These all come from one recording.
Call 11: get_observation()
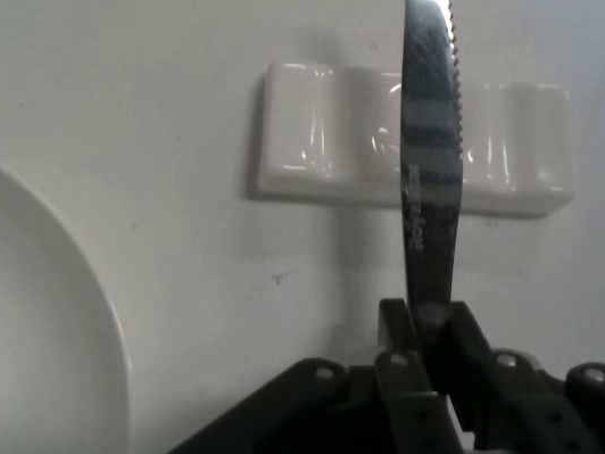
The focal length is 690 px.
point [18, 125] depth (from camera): 226 millimeters
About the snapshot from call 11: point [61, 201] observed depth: 222 millimeters
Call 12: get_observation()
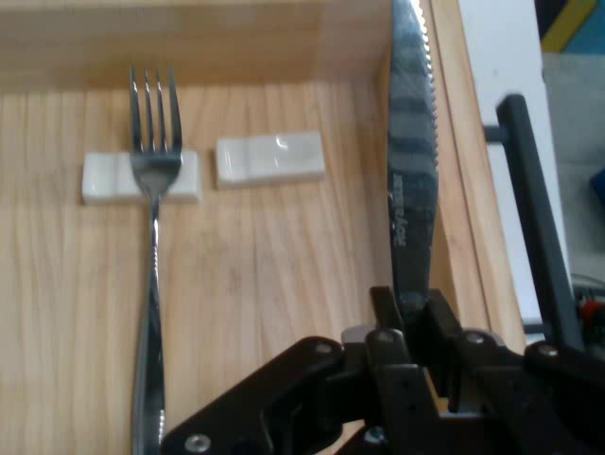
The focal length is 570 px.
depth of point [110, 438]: 349 millimeters
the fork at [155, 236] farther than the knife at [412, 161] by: 218 millimeters
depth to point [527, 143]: 450 millimeters
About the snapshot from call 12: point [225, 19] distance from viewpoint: 368 millimeters
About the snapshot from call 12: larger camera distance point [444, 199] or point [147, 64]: Point [147, 64]
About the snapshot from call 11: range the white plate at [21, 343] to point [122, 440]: 45 millimeters
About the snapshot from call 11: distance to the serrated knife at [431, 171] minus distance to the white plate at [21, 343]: -43 millimeters
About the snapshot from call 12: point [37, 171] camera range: 400 millimeters
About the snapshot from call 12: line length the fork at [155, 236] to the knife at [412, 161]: 255 millimeters
